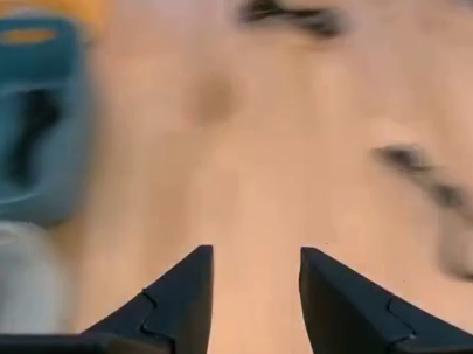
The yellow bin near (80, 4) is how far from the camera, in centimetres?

41.3

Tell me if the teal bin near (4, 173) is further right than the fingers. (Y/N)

N

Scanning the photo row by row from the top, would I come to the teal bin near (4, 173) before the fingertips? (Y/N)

Y

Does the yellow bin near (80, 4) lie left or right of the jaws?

left

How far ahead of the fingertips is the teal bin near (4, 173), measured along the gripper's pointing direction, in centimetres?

26.2

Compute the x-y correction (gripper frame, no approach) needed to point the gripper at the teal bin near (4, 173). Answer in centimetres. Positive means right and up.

(-22.5, -5.1)

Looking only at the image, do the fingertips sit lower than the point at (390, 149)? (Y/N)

Y

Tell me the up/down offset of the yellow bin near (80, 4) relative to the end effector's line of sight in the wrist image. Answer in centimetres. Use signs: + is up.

11.3

